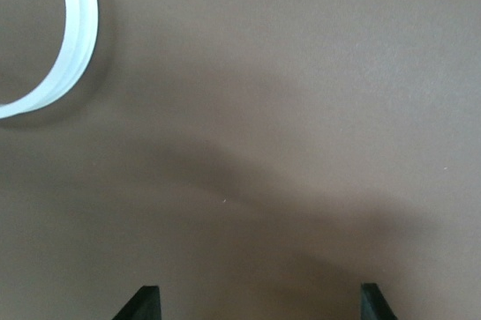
What vertical correction in the tool frame aligns the tool tip with the white curved strip located at (x=81, y=3), in inches?
Around 6.2 in up, I think.

Tell me whether the white curved strip located at (x=81, y=3) is left or right of the end effector.
Left.

Is the white curved strip located at (x=81, y=3) beyond where the jaws end up after a 2 in advance along their pointing direction? Write 1 for yes and 0 for no.
1

